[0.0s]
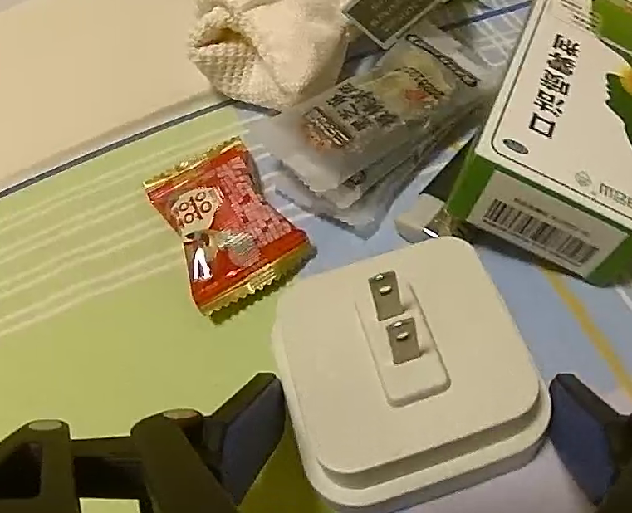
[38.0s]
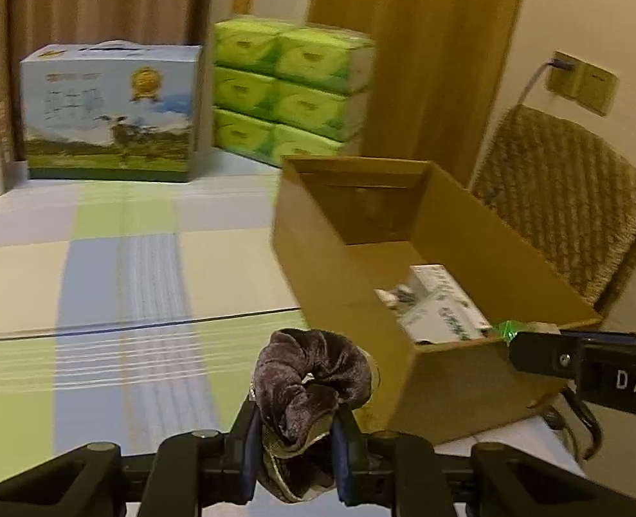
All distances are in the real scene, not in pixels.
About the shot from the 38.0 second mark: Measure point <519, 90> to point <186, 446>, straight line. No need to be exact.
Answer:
110 cm
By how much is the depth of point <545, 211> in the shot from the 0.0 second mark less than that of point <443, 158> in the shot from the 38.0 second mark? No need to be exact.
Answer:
94 cm
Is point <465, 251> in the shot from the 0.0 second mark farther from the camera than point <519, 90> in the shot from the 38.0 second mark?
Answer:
no
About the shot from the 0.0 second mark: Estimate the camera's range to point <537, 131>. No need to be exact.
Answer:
16 cm
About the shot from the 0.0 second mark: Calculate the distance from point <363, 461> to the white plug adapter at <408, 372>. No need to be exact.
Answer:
2 cm
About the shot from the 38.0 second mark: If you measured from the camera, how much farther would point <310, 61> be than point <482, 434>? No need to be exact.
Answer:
29 cm
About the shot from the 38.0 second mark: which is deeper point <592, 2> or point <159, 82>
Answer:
point <592, 2>
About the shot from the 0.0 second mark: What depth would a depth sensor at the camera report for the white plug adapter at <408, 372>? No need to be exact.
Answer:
13 cm
